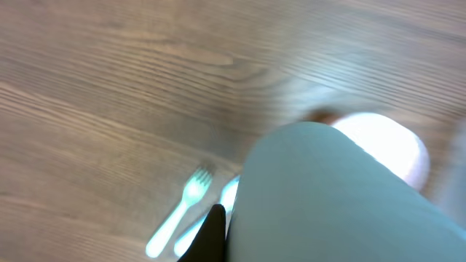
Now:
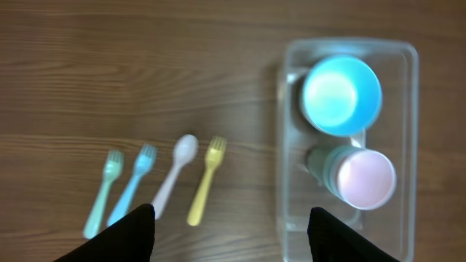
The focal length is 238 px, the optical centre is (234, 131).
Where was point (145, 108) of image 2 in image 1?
[256, 125]
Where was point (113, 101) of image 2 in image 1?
[215, 105]
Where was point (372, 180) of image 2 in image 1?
out of view
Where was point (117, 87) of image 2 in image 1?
[226, 88]
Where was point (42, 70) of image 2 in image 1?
[134, 40]
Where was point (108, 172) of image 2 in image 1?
[189, 193]
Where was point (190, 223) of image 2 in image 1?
out of view
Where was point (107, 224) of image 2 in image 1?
[173, 247]
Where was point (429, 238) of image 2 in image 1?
out of view
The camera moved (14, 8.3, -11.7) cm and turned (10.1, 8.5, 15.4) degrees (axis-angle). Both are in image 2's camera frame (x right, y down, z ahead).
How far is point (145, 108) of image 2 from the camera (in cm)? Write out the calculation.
In image 1: (256, 125)
Lens distortion: small
Corrected for the turn = (256, 125) rotated by (-10.1, -8.5, -15.4) degrees = (224, 166)
Shift in x = 224 − 145 = 79 px
Pixels from centre = 224 − 234 = -10 px
Depth = (focal length × move right − pixels from centre × move ahead) ÷ shift = (238 × 14 − (-10) × (-11.7)) ÷ 79 = (3332 − 117) ÷ 79 = 3215 ÷ 79 = 40.7 cm
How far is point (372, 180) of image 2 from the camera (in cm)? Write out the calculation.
In image 1: out of view, so can't triangulate
Estimated depth ≈ 29.6 cm
